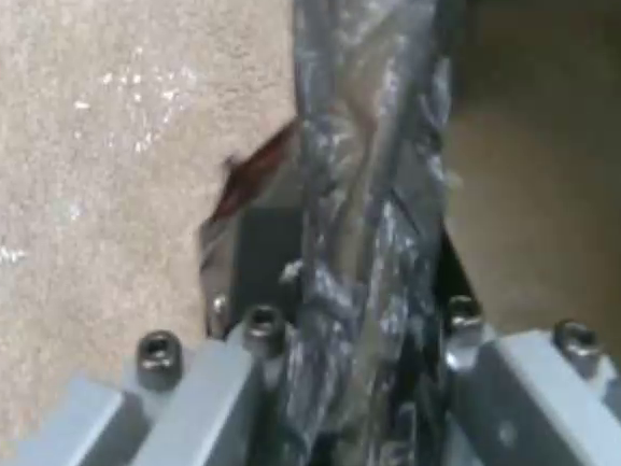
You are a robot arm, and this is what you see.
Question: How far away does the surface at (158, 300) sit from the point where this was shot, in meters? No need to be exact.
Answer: approx. 0.29 m

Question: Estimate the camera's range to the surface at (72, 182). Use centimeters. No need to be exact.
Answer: approx. 28 cm

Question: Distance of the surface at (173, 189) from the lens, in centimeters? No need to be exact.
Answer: approx. 30 cm

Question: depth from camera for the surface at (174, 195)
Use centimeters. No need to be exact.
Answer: approx. 30 cm

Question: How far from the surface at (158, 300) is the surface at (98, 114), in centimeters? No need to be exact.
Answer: approx. 9 cm

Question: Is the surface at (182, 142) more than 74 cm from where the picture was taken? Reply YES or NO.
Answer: NO

